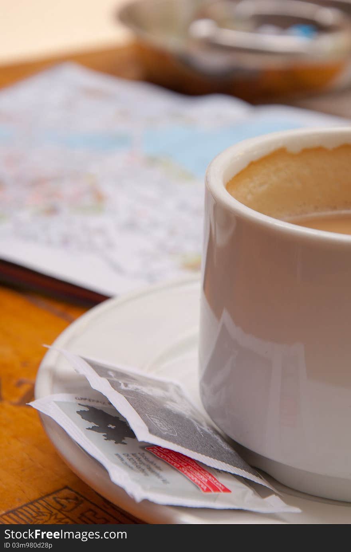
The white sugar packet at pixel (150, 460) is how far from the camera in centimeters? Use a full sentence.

Looking through the camera, the white sugar packet at pixel (150, 460) is about 19.0 cm away.

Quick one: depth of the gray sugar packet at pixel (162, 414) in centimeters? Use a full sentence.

The distance from the camera to the gray sugar packet at pixel (162, 414) is 19.9 cm.

